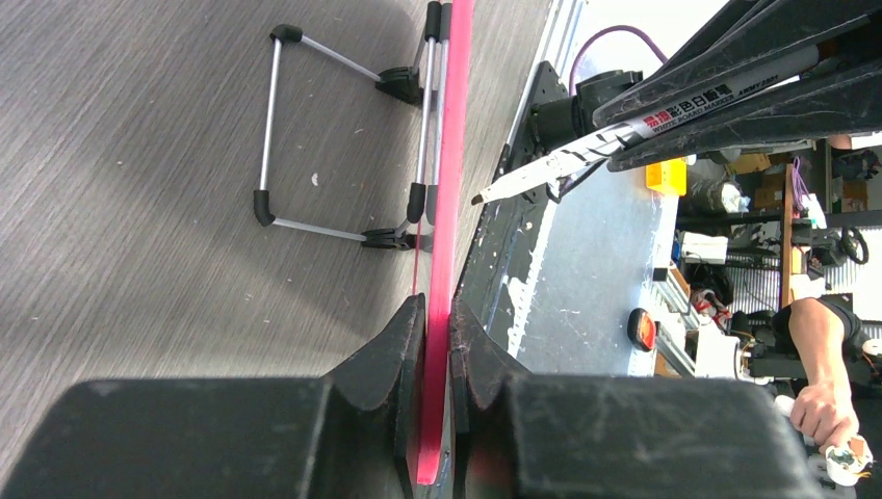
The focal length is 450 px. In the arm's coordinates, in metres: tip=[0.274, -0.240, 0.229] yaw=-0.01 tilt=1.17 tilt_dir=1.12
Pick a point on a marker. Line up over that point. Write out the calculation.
Marker: pixel (589, 150)
Going straight down, the gripper lands at: (211, 304)
Error right in the picture ≈ 0.036 m
Error up in the picture ≈ 0.053 m
Picture right, in the arm's axes = (cos(yaw), sin(yaw)) = (cos(-0.01), sin(-0.01)) = (1.000, -0.010)
Picture up, in the arm's axes = (-sin(yaw), cos(yaw)) = (0.010, 1.000)
Move = error right × picture right + error up × picture up = 0.036 × (1.000, -0.010) + 0.053 × (0.010, 1.000) = (0.037, 0.053) m
New position = tip + move = (0.274, -0.240) + (0.037, 0.053) = (0.311, -0.187) m
Distance to move = √(0.037² + 0.053²) = 0.065 m
Lined up already (within 0.02 m)? 0.065 ≥ 0.02, so no
